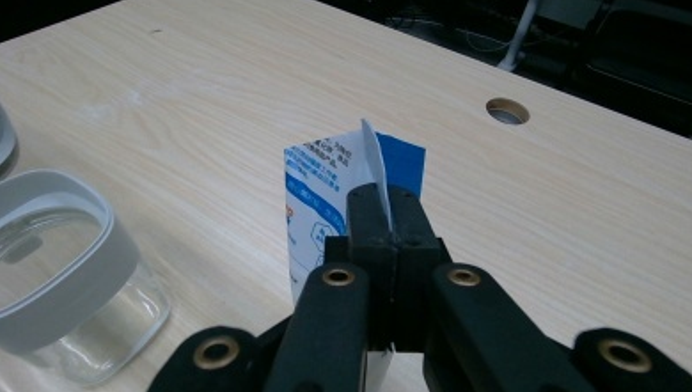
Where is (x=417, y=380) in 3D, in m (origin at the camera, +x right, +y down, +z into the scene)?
(0.046, 0.118, 0.247)

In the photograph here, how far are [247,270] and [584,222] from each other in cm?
29.0

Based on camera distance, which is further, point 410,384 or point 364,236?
point 410,384

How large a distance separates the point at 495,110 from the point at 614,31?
0.885 meters

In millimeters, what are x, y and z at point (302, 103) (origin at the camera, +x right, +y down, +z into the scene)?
(-48, -101, 422)

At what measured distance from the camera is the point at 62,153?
13.88 inches

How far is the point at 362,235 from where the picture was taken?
3.25 inches

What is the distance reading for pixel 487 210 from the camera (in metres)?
0.341

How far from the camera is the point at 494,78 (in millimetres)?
481

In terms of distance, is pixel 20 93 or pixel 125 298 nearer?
pixel 125 298

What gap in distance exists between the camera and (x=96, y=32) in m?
0.492

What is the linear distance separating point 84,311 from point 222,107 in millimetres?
270

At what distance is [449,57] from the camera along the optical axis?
1.664ft

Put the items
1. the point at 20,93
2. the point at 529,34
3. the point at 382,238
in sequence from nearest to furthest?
1. the point at 382,238
2. the point at 20,93
3. the point at 529,34

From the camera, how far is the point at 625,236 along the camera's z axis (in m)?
0.332

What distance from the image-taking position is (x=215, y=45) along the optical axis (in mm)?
489

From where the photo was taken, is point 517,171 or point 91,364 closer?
point 91,364

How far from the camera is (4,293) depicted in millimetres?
265

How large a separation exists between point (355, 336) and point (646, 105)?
113.3 centimetres

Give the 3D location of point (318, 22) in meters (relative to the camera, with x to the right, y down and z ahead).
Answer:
(-0.039, -0.248, 0.546)

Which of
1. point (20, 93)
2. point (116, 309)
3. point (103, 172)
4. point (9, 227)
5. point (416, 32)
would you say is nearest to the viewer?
point (9, 227)

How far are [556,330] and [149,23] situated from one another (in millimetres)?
580

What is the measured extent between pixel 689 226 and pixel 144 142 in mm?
507
